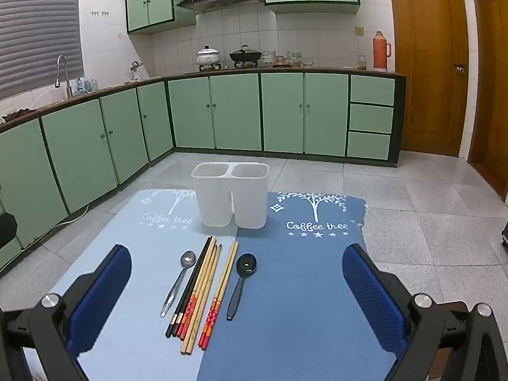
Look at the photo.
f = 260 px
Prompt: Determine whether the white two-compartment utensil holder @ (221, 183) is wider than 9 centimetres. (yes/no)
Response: Yes.

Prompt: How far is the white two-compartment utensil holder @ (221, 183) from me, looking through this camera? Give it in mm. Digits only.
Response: 495

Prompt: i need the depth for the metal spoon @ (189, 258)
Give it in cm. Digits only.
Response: 45.3

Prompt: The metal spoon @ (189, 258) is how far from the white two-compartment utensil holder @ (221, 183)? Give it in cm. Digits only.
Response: 15.6

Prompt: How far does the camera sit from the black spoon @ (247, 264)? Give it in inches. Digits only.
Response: 16.7

